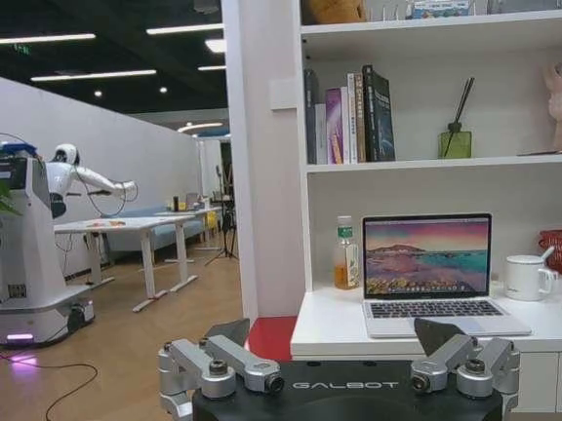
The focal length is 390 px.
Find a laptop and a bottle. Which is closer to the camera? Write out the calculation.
Laptop: at (425, 262), depth: about 90.5 cm
Bottle: at (345, 252), depth: about 104.1 cm
Compare the depths: 90.5 < 104.1
Closer to the camera: laptop
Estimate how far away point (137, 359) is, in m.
2.41
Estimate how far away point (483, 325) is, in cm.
75.0
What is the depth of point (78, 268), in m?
4.74
